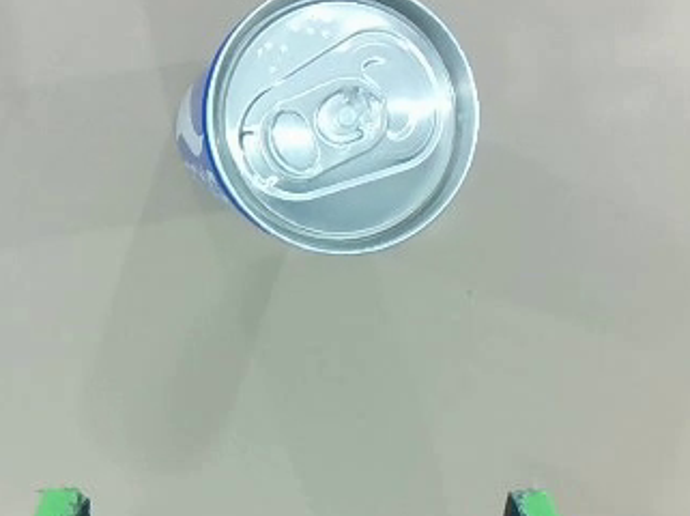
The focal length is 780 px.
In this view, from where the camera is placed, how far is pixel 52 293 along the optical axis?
0.842ft

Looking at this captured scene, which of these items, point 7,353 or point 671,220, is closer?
point 7,353

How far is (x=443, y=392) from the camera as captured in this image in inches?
11.82

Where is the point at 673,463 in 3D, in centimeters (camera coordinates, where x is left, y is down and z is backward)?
(-15.8, 9.5, -33.8)

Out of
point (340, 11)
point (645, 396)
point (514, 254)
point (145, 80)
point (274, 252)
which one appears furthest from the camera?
point (645, 396)

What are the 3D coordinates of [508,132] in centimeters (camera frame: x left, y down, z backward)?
(-6.3, -4.9, -29.1)

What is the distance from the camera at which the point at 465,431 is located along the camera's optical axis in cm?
30.6

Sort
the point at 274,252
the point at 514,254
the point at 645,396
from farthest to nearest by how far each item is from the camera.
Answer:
the point at 645,396 → the point at 514,254 → the point at 274,252

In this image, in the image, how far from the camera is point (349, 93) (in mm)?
142

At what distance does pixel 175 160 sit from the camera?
10.29 inches

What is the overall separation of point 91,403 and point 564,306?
0.19 m

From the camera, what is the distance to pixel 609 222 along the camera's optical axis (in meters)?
0.31

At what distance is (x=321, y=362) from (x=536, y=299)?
0.297 feet

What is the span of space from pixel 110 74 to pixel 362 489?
0.18 metres

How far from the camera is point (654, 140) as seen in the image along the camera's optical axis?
12.13 inches

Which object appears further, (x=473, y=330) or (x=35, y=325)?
(x=473, y=330)

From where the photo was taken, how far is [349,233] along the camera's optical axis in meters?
0.15

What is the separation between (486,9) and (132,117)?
0.449ft

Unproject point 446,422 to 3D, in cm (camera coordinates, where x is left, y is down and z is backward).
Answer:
(-4.1, 6.5, -30.3)

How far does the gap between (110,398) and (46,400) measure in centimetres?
2.4

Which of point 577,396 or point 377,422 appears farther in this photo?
point 577,396

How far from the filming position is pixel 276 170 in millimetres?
142

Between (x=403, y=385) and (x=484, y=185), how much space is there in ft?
0.27
